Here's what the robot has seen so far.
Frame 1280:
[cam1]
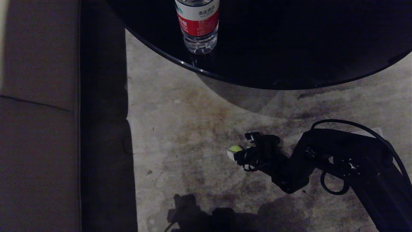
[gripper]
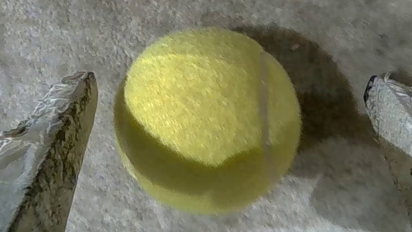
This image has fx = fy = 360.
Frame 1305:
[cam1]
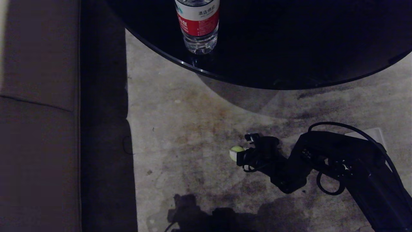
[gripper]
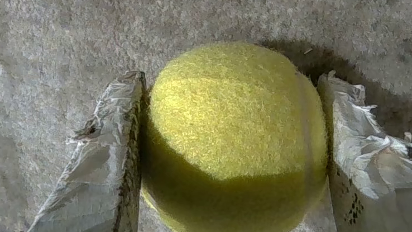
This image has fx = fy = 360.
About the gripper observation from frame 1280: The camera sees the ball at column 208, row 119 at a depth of 0.107 metres.
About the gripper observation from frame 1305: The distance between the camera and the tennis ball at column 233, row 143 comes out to 0.099 metres.
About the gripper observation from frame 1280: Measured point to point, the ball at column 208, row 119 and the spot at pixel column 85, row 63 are 0.108 metres apart.
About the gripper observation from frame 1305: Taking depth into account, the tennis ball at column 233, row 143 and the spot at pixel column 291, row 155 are 0.017 metres apart.
